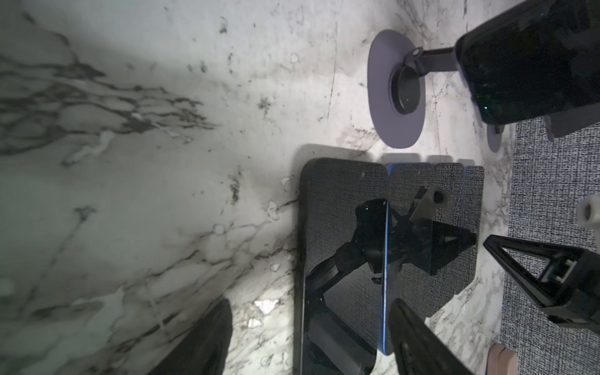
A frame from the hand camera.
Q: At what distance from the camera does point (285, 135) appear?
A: around 11 cm
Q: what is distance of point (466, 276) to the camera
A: around 27 cm
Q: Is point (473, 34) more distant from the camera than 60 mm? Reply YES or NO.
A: YES
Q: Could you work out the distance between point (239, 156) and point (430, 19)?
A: around 22 cm
